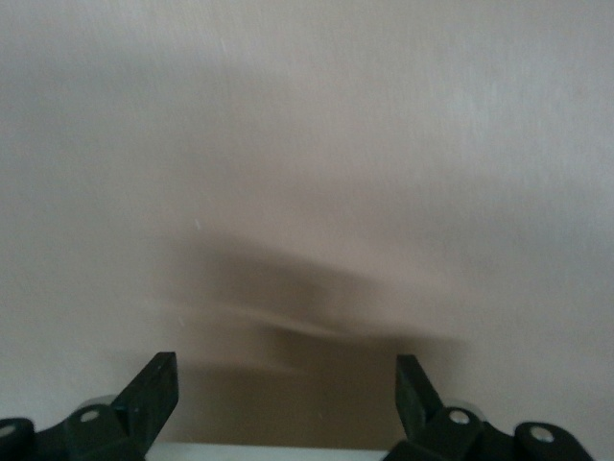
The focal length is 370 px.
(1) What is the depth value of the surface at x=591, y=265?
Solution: Approx. 17.6 cm.
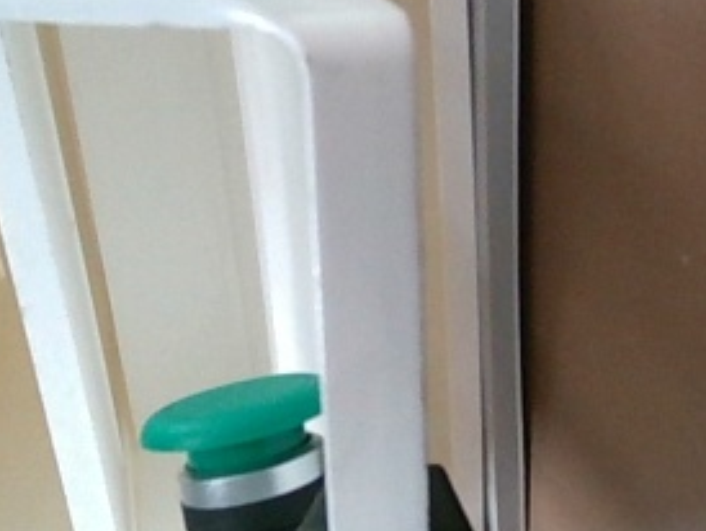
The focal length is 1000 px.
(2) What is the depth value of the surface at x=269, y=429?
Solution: Approx. 20.5 cm.
